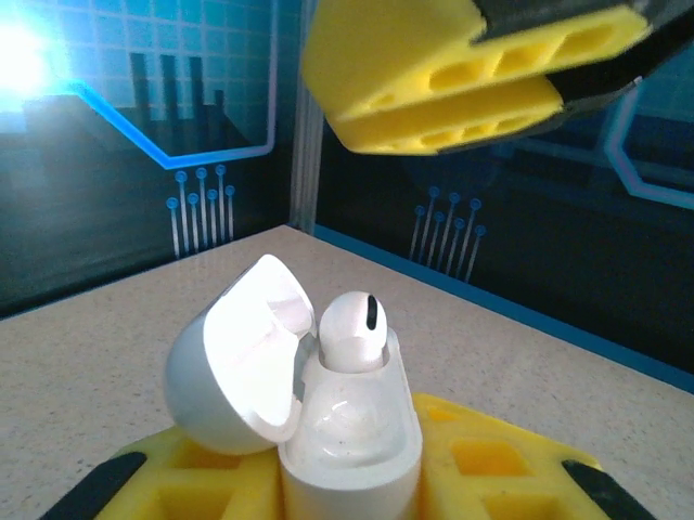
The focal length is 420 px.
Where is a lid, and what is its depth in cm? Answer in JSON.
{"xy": [252, 330], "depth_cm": 6.7}
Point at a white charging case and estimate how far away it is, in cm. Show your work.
Position in the image: (249, 387)
Endpoints: (203, 311), (417, 490)
Span in the image = sqrt((417 - 203)^2 + (490 - 311)^2) = 279 px
True span ≈ 3.8 cm
Distance = focal length * true span / span in the image = 420 * 3.8 / 279 = 5.7 cm
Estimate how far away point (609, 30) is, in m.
0.074
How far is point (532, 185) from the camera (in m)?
0.605
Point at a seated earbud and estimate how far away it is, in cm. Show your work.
Position in the image: (352, 329)
Endpoints: (319, 332), (386, 332)
Span in the image = 386 - 319 = 67 px
True span ≈ 1.4 cm
Distance = focal length * true span / span in the image = 420 * 1.4 / 67 = 8.8 cm
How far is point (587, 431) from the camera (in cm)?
42.9
